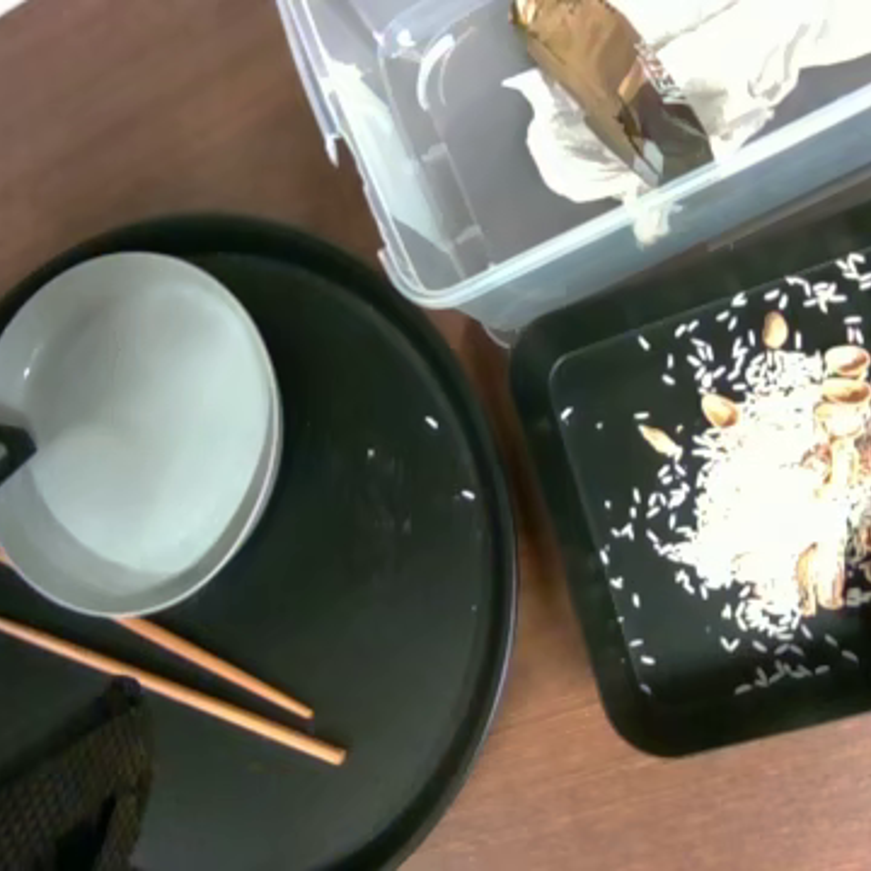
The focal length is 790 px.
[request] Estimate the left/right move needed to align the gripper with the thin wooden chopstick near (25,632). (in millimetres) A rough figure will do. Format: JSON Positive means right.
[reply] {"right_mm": -273}
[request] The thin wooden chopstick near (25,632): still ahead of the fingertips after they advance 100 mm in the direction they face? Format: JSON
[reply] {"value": true}
